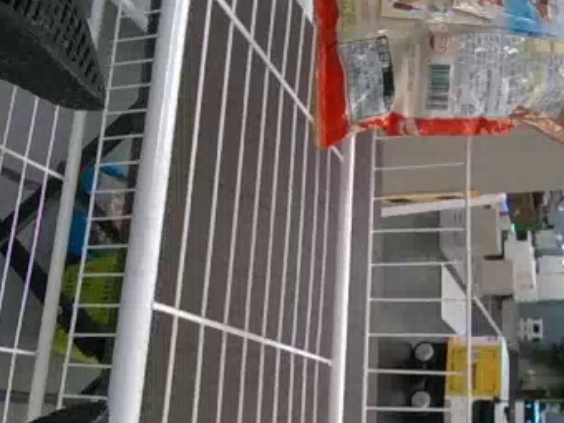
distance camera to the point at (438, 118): 487 mm.
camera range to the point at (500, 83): 474 mm.
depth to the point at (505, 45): 470 mm.
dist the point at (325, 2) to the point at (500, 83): 142 mm.
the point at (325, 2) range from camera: 493 mm.
